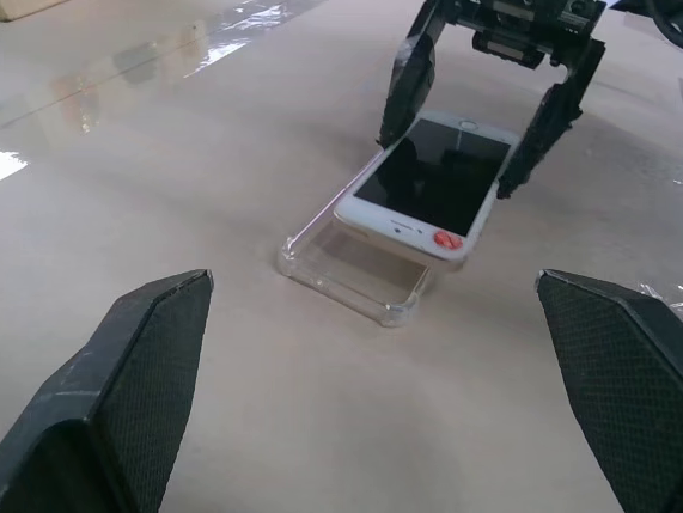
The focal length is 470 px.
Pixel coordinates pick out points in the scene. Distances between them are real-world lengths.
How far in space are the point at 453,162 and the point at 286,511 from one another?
17.1 cm

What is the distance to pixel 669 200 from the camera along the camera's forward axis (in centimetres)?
25.3

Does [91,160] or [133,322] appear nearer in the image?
[133,322]

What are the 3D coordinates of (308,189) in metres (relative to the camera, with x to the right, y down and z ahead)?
(-0.015, -0.031, 0.217)

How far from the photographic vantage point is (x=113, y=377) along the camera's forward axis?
0.060 m

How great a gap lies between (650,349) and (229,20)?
38.4 cm

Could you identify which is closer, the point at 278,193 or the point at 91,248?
the point at 91,248

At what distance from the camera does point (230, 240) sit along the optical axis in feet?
0.611

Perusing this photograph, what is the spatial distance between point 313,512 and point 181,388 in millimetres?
58

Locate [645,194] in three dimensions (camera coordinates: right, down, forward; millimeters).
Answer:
(163, -33, 254)

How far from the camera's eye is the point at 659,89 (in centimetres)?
38.0

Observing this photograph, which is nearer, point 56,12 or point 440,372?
point 440,372

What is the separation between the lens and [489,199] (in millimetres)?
210

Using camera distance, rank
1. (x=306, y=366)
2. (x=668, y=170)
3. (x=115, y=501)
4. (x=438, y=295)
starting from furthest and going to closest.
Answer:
(x=668, y=170) → (x=438, y=295) → (x=306, y=366) → (x=115, y=501)

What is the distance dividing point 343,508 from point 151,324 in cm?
7.8

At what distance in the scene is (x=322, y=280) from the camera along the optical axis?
0.582 ft

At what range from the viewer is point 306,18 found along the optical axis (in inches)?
15.36

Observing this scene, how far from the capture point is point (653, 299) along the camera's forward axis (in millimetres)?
76

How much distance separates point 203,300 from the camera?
0.097 m

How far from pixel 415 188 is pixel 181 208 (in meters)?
0.101

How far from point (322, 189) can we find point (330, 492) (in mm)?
134

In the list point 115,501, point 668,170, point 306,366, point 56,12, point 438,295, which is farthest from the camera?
point 56,12

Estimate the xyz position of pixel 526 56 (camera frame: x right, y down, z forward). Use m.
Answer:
(0.091, -0.099, 0.233)
